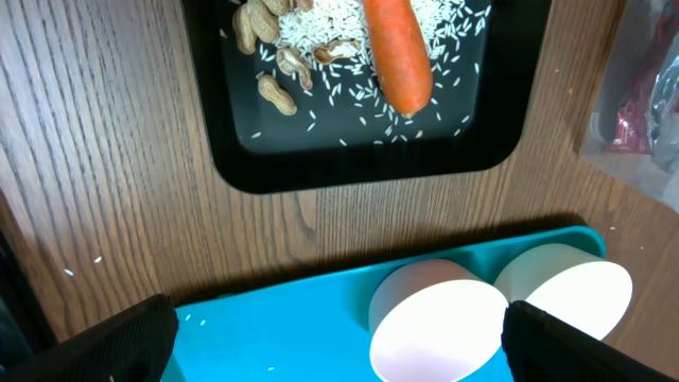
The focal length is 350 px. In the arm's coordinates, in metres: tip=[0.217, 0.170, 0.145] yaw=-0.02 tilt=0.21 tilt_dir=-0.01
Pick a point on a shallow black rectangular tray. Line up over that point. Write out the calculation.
Shallow black rectangular tray: at (300, 159)
Going straight down, the gripper lands at: (291, 145)
Gap right in the image ~ 0.006 m
Gap up in the image ~ -0.009 m
Image right, in the arm's axes = (cos(yaw), sin(yaw)) = (cos(-0.02), sin(-0.02)) = (1.000, -0.020)
Image up, in the arm's axes = (-sin(yaw), cos(yaw)) = (0.020, 1.000)
Move = gap right * image right + gap up * image up = 0.006 * (1.000, -0.020) + (-0.009) * (0.020, 1.000) = (0.006, -0.009) m
New position = tip + move = (0.217, 0.170) + (0.006, -0.009) = (0.223, 0.161) m
Distance to move = sqrt(0.006**2 + (-0.009)**2) = 0.011 m
Lined up to begin with (within 0.02 m)? 0.011 < 0.02, so yes
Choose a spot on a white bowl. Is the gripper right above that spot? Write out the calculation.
White bowl: at (574, 284)
Going straight down, the gripper lands at: (291, 145)
Gap right in the image ~ 0.221 m
Gap up in the image ~ -0.119 m
Image right, in the arm's axes = (cos(yaw), sin(yaw)) = (cos(-0.02), sin(-0.02)) = (1.000, -0.020)
Image up, in the arm's axes = (-sin(yaw), cos(yaw)) = (0.020, 1.000)
Move = gap right * image right + gap up * image up = 0.221 * (1.000, -0.020) + (-0.119) * (0.020, 1.000) = (0.219, -0.123) m
New position = tip + move = (0.217, 0.170) + (0.219, -0.123) = (0.436, 0.047) m
Distance to move = sqrt(0.219**2 + (-0.123)**2) = 0.251 m
Lined up (within 0.02 m)? 0.251 >= 0.02, so no
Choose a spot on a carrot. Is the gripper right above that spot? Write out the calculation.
Carrot: at (399, 49)
Going straight down, the gripper lands at: (291, 145)
Gap right in the image ~ 0.060 m
Gap up in the image ~ 0.060 m
Image right, in the arm's axes = (cos(yaw), sin(yaw)) = (cos(-0.02), sin(-0.02)) = (1.000, -0.020)
Image up, in the arm's axes = (-sin(yaw), cos(yaw)) = (0.020, 1.000)
Move = gap right * image right + gap up * image up = 0.060 * (1.000, -0.020) + 0.060 * (0.020, 1.000) = (0.061, 0.059) m
New position = tip + move = (0.217, 0.170) + (0.061, 0.059) = (0.278, 0.229) m
Distance to move = sqrt(0.061**2 + 0.059**2) = 0.085 m
Lined up (within 0.02 m)? 0.085 >= 0.02, so no
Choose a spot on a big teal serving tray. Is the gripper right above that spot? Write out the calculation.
Big teal serving tray: at (281, 332)
Going straight down, the gripper lands at: (291, 145)
Gap right in the image ~ -0.018 m
Gap up in the image ~ -0.170 m
Image right, in the arm's axes = (cos(yaw), sin(yaw)) = (cos(-0.02), sin(-0.02)) = (1.000, -0.020)
Image up, in the arm's axes = (-sin(yaw), cos(yaw)) = (0.020, 1.000)
Move = gap right * image right + gap up * image up = -0.018 * (1.000, -0.020) + (-0.170) * (0.020, 1.000) = (-0.021, -0.170) m
New position = tip + move = (0.217, 0.170) + (-0.021, -0.170) = (0.196, 0.000) m
Distance to move = sqrt((-0.021)**2 + (-0.170)**2) = 0.171 m
Lined up (within 0.02 m)? 0.171 >= 0.02, so no
